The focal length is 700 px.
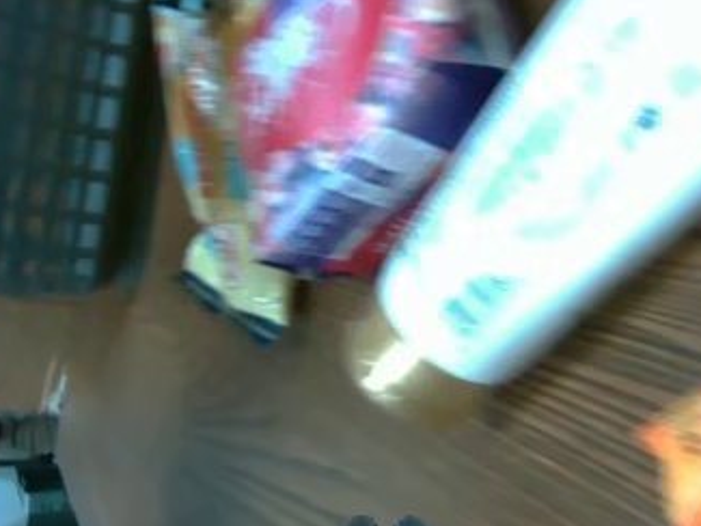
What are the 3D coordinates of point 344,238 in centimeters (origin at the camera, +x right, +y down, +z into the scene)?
(-0.2, -0.9, 26.0)

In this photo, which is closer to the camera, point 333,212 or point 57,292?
point 333,212

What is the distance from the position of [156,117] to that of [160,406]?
260mm

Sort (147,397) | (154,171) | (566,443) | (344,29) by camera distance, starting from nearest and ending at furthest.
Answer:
(566,443), (344,29), (147,397), (154,171)

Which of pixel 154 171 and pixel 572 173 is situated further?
pixel 154 171

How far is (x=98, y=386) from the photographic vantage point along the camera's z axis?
742 mm

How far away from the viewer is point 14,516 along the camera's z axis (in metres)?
3.542

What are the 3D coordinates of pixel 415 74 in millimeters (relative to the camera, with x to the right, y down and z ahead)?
(19, -53, 201)

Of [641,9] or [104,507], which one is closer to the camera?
[641,9]

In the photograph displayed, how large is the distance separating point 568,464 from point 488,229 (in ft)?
0.241

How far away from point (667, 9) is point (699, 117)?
0.026 meters

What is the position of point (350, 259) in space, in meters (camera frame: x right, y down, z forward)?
(0.000, -0.001, 0.273)

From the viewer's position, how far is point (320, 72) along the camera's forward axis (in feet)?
0.780

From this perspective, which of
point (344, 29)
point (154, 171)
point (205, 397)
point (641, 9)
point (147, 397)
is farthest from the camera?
point (154, 171)

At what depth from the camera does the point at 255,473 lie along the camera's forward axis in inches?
14.78

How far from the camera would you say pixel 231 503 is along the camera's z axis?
0.398 meters

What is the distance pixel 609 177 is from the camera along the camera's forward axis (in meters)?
0.164

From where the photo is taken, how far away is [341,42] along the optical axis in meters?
0.230

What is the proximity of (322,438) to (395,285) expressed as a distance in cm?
14.1

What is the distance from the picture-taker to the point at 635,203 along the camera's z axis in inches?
6.31

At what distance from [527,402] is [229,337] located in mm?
256

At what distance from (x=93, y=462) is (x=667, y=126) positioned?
69.2cm

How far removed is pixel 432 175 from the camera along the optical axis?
0.761 feet
